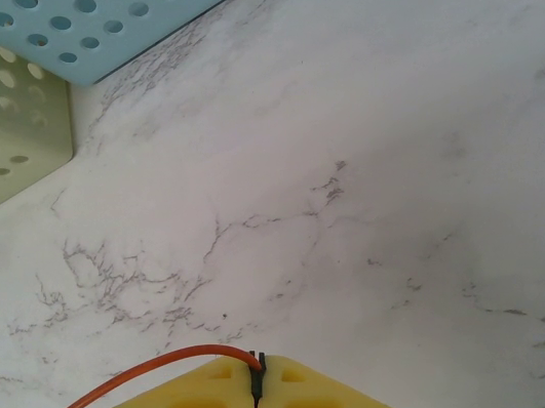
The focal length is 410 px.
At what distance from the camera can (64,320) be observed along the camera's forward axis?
0.189 m

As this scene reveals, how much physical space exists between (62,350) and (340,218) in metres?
0.147

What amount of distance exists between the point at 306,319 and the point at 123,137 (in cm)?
12.7

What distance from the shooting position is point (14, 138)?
0.588ft

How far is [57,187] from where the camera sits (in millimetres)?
212

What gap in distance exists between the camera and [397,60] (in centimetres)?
14.4

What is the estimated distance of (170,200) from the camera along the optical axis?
0.175 metres

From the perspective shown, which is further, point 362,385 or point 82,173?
point 82,173

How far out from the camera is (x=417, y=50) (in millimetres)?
142

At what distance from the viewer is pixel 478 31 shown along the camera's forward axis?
0.135m

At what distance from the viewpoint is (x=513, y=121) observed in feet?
0.407

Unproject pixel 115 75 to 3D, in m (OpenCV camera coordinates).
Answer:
(-0.082, -0.067, 0.210)

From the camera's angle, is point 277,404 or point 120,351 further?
point 120,351

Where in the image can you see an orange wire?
(131,375)

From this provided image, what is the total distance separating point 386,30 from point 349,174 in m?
0.054

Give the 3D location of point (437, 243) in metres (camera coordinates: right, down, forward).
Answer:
(0.050, 0.012, 0.125)

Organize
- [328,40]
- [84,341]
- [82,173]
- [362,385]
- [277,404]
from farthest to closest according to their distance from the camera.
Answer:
1. [82,173]
2. [84,341]
3. [328,40]
4. [362,385]
5. [277,404]
